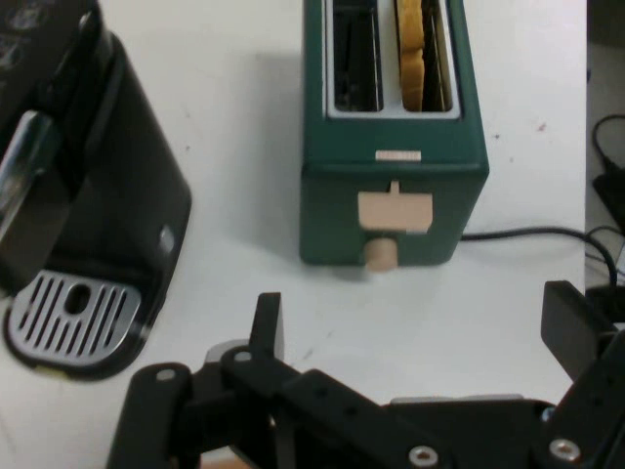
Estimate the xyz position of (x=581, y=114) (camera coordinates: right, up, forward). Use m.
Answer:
(0.273, 0.121, 0.607)

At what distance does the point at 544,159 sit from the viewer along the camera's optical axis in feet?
1.91

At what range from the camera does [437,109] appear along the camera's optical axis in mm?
440

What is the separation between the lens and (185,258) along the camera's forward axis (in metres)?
0.53

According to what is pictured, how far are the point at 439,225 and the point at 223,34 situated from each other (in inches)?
13.97

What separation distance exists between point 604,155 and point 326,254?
1.19 metres

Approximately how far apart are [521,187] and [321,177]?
0.857 feet

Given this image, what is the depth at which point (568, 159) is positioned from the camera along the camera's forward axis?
22.87 inches

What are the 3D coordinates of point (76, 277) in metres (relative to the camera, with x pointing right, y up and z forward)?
(-0.195, -0.036, 0.491)

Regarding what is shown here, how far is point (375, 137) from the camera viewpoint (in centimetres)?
39.4

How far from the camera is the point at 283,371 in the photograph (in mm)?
126

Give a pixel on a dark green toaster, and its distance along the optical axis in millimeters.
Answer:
[394, 177], 390 millimeters

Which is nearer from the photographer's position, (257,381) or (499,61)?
(257,381)

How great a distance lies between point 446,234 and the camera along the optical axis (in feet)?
1.52

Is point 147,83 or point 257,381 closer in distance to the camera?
point 257,381

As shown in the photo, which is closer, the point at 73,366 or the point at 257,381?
the point at 257,381

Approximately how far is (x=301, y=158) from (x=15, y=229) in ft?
0.58

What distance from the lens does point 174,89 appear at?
2.027ft
